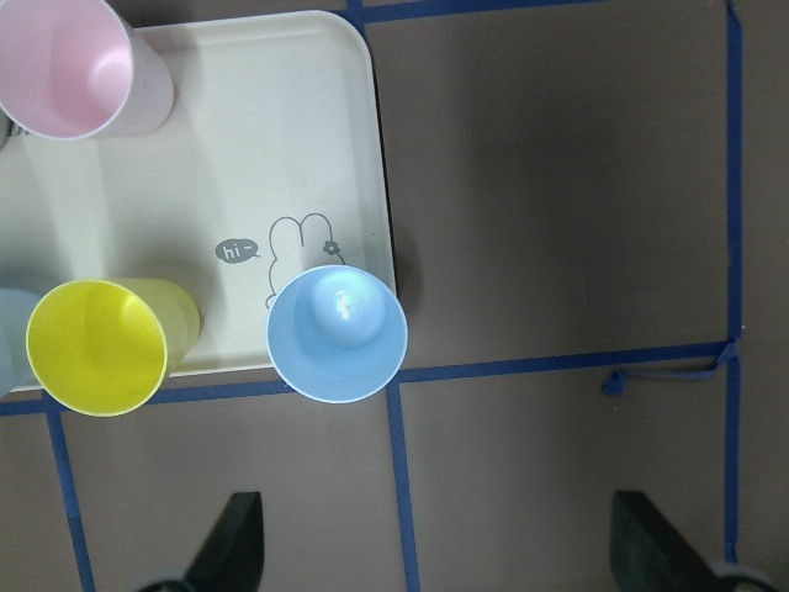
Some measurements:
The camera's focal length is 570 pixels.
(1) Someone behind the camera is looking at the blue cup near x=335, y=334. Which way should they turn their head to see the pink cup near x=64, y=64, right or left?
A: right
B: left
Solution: B
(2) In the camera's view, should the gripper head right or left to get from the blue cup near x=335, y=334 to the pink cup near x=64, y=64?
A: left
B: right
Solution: A
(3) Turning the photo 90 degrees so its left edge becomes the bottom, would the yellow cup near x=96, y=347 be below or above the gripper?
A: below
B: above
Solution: A
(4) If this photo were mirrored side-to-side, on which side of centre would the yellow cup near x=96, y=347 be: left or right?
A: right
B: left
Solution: A
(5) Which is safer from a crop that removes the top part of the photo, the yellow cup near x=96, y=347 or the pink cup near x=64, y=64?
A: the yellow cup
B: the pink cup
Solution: A
